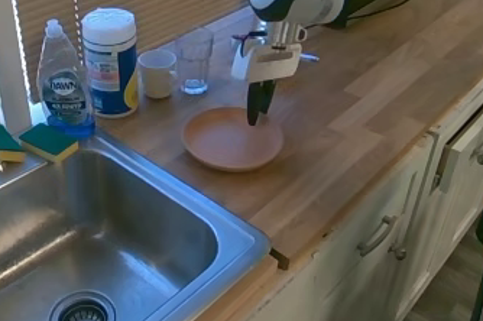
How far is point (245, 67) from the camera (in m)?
1.064
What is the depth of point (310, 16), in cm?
99.7
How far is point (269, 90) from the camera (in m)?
1.163
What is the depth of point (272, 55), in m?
1.125
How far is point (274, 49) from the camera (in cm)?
110.8
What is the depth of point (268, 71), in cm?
112.3
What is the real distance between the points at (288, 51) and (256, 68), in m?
0.117
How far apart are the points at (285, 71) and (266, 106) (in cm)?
8.0
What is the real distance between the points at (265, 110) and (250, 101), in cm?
4.7
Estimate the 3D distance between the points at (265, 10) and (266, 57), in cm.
16.3
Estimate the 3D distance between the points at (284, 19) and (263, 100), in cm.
24.0
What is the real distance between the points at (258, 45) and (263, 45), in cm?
2.0
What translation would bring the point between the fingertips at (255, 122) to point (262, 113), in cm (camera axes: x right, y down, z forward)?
1.5, -1.8, 0.2
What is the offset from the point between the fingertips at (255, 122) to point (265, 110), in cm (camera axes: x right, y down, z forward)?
2.0, -2.4, -0.3
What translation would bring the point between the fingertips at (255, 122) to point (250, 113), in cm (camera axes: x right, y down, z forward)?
-1.2, -1.9, -2.2
